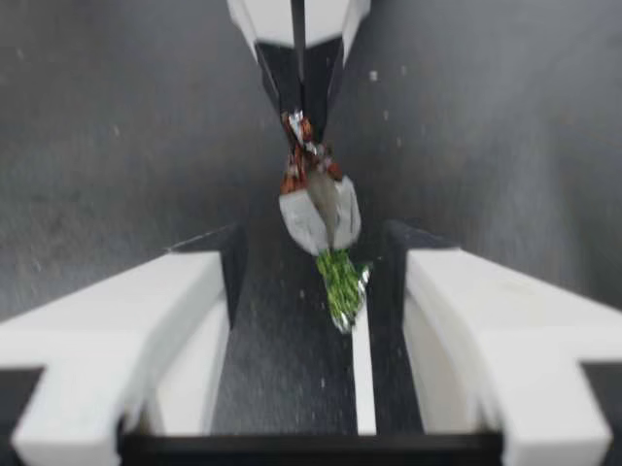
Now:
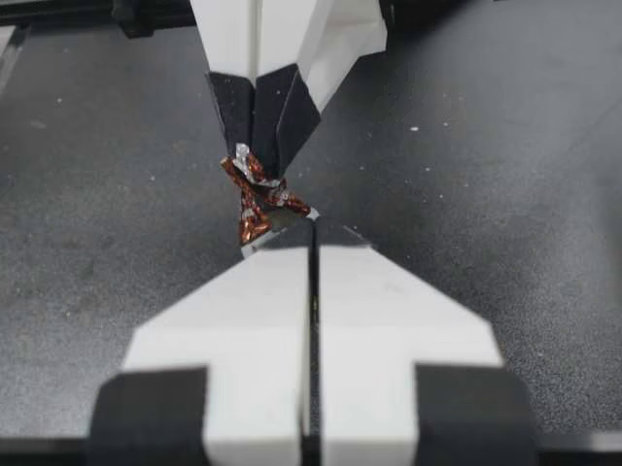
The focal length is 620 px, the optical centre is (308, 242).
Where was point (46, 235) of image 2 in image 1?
[12, 190]
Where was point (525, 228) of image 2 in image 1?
[479, 170]
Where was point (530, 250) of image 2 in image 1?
[483, 191]
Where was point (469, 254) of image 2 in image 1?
[426, 197]
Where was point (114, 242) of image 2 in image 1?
[81, 194]
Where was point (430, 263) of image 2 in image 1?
[388, 206]
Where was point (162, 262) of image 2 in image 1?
[130, 213]
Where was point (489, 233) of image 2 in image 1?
[445, 176]
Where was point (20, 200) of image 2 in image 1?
out of view
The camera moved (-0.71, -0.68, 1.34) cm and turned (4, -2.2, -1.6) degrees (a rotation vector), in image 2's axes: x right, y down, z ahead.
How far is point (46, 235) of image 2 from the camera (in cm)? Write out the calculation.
Same point in image 1: (12, 190)
Lens distortion: small
With the camera's turn undone = (12, 190) rotated by (-4, 2.2, 1.6) degrees = (43, 226)
Disparity in y = 226 - 235 = -9 px, too small to triangulate
Depth ≈ 41.0 cm
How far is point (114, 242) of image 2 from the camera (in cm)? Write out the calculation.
Same point in image 1: (81, 194)
Lens distortion: small
With the camera's turn undone = (81, 194) rotated by (-4, 2.2, 1.6) degrees = (109, 232)
Disparity in y = 232 - 242 = -10 px
Pixels from centre = 232 - 242 = -10 px
Depth = (focal length · move down - pixels from centre · move ahead) / disparity = (620 · (-0.68) - (-10) · 1.34) / (-10) = (-421.6 - (-13.4)) / (-10) = -408.2 / (-10) = 40.8 cm
